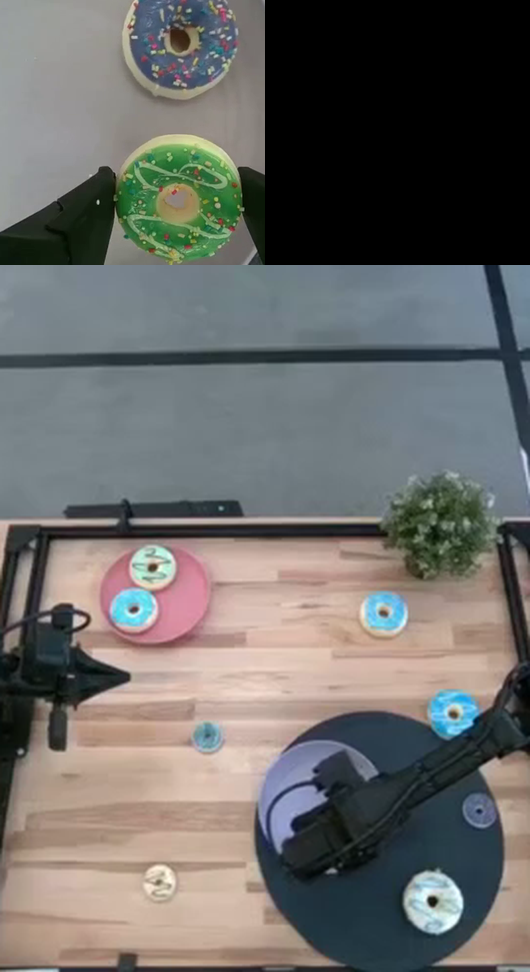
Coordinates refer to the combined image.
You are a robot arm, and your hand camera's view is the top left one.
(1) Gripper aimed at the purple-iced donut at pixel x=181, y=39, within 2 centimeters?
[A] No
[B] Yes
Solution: A
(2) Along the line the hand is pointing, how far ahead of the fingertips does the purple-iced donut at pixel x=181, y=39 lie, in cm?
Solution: 1.8 centimeters.
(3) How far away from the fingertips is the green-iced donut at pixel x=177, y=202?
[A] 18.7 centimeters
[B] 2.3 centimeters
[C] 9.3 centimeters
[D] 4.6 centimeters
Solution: B
